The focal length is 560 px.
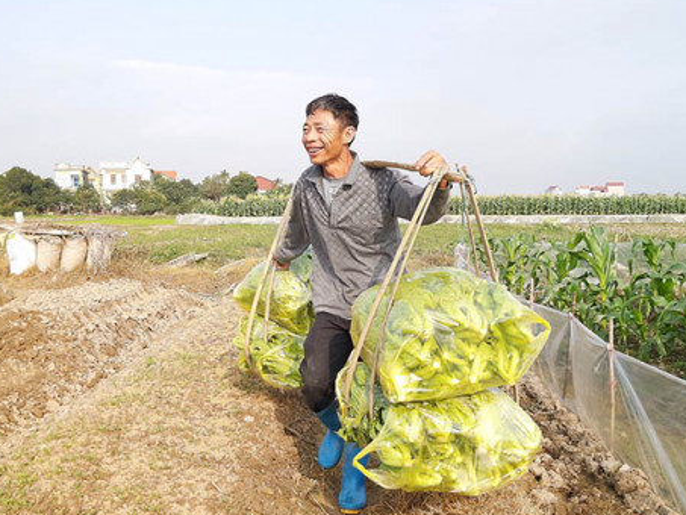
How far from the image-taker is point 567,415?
14.2 ft

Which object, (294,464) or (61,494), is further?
(294,464)

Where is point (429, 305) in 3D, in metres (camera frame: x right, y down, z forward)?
(0.35, 0.20, 2.30)

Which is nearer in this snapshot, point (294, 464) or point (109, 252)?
point (294, 464)

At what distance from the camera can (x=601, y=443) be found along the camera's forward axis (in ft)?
12.3

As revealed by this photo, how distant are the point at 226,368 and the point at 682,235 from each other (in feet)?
73.4

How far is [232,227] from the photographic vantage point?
29838mm

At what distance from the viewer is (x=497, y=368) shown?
2268mm

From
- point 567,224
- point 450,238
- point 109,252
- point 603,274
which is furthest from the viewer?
point 567,224

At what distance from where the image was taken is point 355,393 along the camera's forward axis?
254 cm

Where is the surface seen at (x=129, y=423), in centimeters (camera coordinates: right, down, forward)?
(-134, 104, 347)

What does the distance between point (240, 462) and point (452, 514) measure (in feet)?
4.04

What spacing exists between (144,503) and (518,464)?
1714mm

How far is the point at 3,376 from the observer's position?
5.15m

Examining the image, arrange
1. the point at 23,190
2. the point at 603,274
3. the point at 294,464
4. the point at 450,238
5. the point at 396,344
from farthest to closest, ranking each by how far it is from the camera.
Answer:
1. the point at 23,190
2. the point at 450,238
3. the point at 603,274
4. the point at 294,464
5. the point at 396,344

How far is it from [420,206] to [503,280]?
22.5 feet

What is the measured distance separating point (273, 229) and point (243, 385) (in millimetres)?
25665

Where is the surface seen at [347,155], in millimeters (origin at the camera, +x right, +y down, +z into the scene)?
(24, -549, 3035)

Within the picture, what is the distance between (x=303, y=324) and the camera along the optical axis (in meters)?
3.61

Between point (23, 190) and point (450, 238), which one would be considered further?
point (23, 190)

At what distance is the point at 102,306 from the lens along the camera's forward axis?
294 inches

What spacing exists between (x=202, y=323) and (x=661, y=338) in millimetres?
4485

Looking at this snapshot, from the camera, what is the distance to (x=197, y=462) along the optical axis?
3.08 metres
